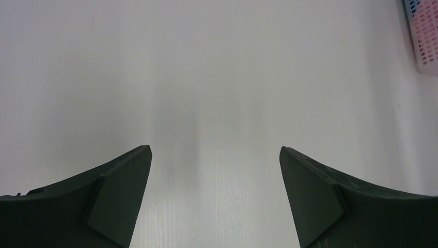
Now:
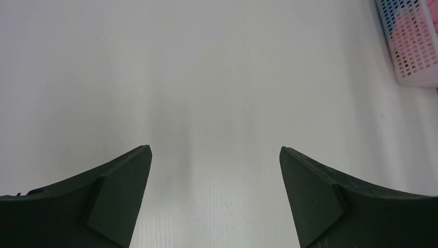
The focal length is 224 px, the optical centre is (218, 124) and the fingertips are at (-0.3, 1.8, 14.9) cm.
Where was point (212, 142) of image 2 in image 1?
[218, 135]
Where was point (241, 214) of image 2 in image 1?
[247, 209]
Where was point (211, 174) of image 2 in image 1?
[217, 168]
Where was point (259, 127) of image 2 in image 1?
[267, 120]
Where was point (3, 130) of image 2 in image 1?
out of view
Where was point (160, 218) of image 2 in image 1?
[162, 213]
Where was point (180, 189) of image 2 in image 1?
[184, 183]
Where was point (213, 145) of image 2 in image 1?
[219, 139]
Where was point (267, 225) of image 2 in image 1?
[274, 221]
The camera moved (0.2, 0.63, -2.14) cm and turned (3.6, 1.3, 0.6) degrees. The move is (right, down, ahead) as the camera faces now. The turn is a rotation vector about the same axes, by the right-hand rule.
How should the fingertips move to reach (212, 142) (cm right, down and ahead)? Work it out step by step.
In image 1: (218, 135)
Lens distortion: small
With the camera's turn undone = (218, 135) rotated by (-3.6, -1.3, -0.6) degrees = (213, 149)
Disparity in y = 149 - 142 = 7 px, too small to triangulate
Depth ~ 33.0 cm
Right of the camera = (x - centre x) * depth / focal length = (212 - 218) * 33.0 / 224 = -0.9 cm
Down from the camera = (y - centre y) * depth / focal length = (142 - 124) * 33.0 / 224 = 2.7 cm
Offset = (right, down, depth) - fingertips = (-0.9, 2.7, 33.0) - (-0.3, 1.8, 14.9) = (-0.6, 0.9, 18.1) cm
Would closing now pinch that exact spot? no
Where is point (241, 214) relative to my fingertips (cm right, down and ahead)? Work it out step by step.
In image 1: (247, 209)
Lens distortion: small
With the camera's turn undone = (247, 209) rotated by (-3.6, -1.3, -0.6) degrees = (244, 225)
Disparity in y = 225 - 214 = 11 px
Pixels from centre = 225 - 124 = 101 px
Depth = (focal length * move down - pixels from centre * move ahead) / disparity = (224 * 0.63 - 101 * (-2.14)) / 11 = (141.12 - (-216.14)) / 11 = 357.26 / 11 = 32.5 cm
Right of the camera = (x - centre x) * depth / focal length = (241 - 218) * 32.5 / 224 = 3.3 cm
Down from the camera = (y - centre y) * depth / focal length = (214 - 124) * 32.5 / 224 = 13.1 cm
Offset = (right, down, depth) - fingertips = (3.3, 13.1, 32.5) - (-0.3, 1.8, 14.9) = (3.6, 11.3, 17.6) cm
Would closing now pinch that exact spot? no
